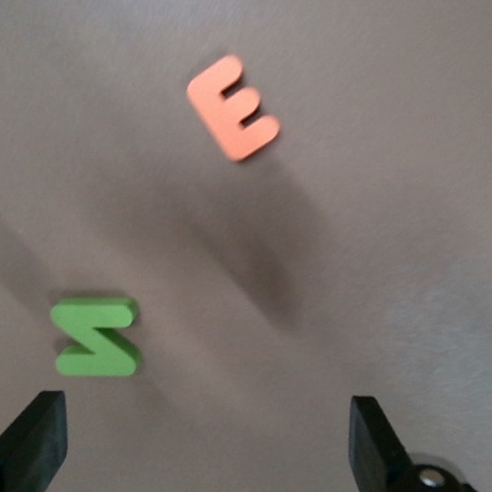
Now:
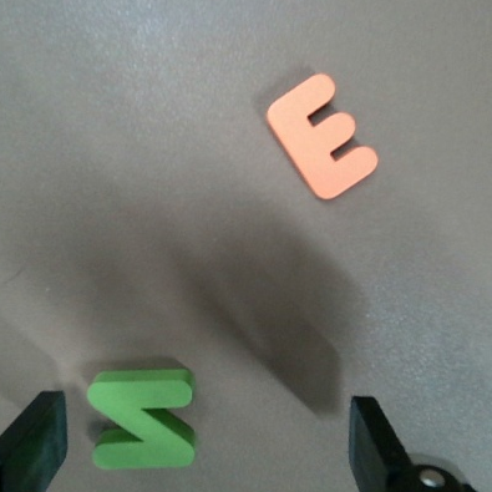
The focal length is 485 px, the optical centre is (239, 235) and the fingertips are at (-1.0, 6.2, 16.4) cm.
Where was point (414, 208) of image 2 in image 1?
[315, 168]
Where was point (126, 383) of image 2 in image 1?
[81, 306]
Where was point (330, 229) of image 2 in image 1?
[245, 184]
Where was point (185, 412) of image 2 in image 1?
[128, 330]
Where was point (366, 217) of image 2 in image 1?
[275, 175]
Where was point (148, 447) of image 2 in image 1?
[99, 359]
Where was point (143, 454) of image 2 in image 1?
[95, 364]
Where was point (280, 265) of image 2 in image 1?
[206, 214]
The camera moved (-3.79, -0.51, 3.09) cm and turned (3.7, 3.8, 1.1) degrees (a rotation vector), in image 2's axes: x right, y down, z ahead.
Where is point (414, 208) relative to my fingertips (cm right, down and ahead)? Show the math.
In image 1: (315, 168)
Lens distortion: small
Without the rotation = (315, 168) rotated by (-3.7, -3.8, -1.1) degrees = (281, 199)
Disparity in x = 281 - 414 = -133 px
Pixels from centre = 281 - 239 = 42 px
Depth = (focal length * move right - pixels from centre * move ahead) / disparity = (485 * (-3.79) - 42 * 3.09) / (-133) = (-1838.15 - 129.78) / (-133) = -1967.93 / (-133) = 14.8 cm
Right of the camera = (x - centre x) * depth / focal length = (414 - 239) * 14.8 / 485 = 5.3 cm
Down from the camera = (y - centre y) * depth / focal length = (208 - 235) * 14.8 / 485 = -0.8 cm
Offset = (right, down, depth) - fingertips = (5.3, -0.8, 14.8) - (-1.0, 6.2, 16.4) = (6.3, -7.0, -1.6) cm
Would the fingertips close on that exact spot? no
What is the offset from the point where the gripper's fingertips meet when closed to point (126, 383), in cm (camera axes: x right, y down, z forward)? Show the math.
In image 1: (81, 306)
Lens distortion: small
Without the rotation = (81, 306) rotated by (-3.7, -3.8, -1.1) degrees = (44, 344)
Disparity in x = 44 - 126 = -82 px
Pixels from centre = 44 - 239 = -195 px
Depth = (focal length * move right - pixels from centre * move ahead) / disparity = (485 * (-3.79) - (-195) * 3.09) / (-82) = (-1838.15 - (-602.55)) / (-82) = -1235.6 / (-82) = 15.1 cm
Right of the camera = (x - centre x) * depth / focal length = (126 - 239) * 15.1 / 485 = -3.5 cm
Down from the camera = (y - centre y) * depth / focal length = (383 - 235) * 15.1 / 485 = 4.6 cm
Offset = (right, down, depth) - fingertips = (-3.5, 4.6, 15.1) - (-1.0, 6.2, 16.4) = (-2.5, -1.6, -1.3) cm
Would the fingertips close on that exact spot? maybe
